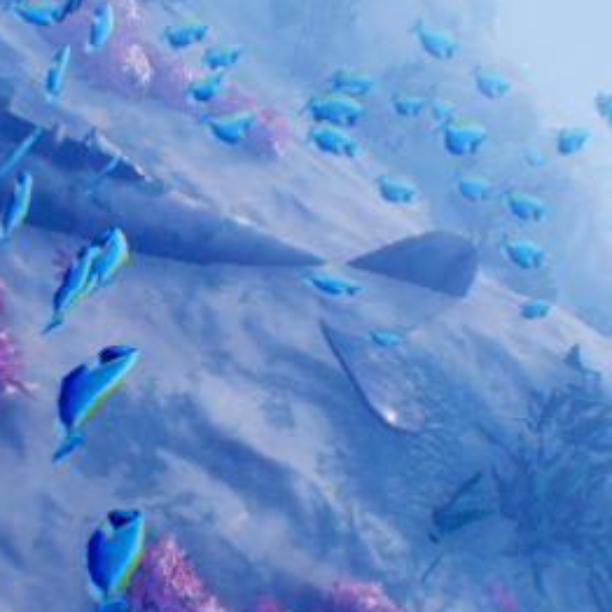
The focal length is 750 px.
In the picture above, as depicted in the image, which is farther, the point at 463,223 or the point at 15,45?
the point at 463,223

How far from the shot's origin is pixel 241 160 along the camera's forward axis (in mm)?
12022

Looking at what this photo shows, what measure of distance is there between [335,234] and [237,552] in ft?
17.7

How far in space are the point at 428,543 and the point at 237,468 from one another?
7.79ft

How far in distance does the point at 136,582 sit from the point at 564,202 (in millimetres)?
14845

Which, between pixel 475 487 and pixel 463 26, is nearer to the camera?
pixel 475 487

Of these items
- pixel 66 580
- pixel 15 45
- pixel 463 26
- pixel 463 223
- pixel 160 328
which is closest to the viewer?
pixel 66 580

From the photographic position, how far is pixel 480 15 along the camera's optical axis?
96.9 ft

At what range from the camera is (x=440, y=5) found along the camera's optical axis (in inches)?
777

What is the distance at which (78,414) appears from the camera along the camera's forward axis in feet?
9.53

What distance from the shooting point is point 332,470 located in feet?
27.5

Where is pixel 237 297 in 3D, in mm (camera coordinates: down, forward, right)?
(-80, 9449, -919)

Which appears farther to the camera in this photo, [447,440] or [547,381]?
[547,381]

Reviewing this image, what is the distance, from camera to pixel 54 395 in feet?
23.7

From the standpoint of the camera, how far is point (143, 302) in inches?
341

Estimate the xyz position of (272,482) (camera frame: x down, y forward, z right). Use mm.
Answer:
(1893, 7905, -396)

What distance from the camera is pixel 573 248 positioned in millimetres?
19075

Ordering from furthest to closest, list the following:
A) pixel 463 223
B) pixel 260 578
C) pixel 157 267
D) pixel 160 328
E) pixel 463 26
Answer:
pixel 463 26 > pixel 463 223 > pixel 157 267 > pixel 160 328 > pixel 260 578

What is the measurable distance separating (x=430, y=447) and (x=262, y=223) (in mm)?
3815

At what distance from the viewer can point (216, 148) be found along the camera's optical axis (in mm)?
11957

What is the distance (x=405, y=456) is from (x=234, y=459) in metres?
2.25

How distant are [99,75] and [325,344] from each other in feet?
17.7

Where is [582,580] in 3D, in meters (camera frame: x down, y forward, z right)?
(3.32, 9.51, 3.21)
